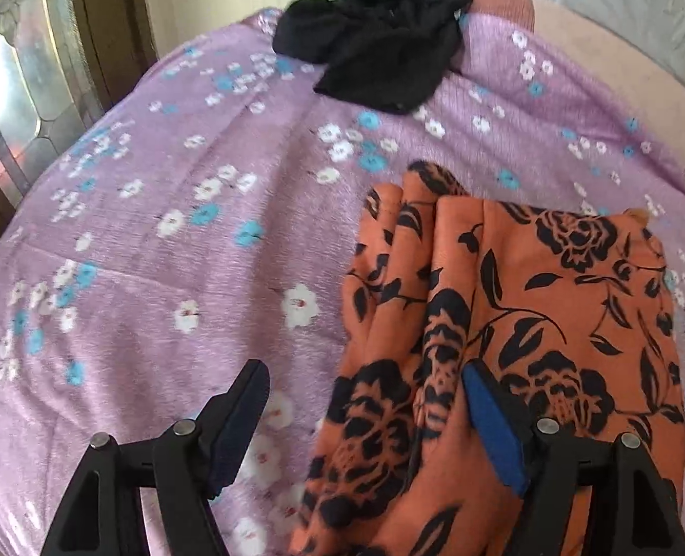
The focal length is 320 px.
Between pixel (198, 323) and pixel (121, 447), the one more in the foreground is pixel (121, 447).
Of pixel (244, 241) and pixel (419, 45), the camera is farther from pixel (419, 45).
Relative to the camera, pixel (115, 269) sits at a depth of 19.2cm.
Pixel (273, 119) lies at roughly 29.0cm from the camera.
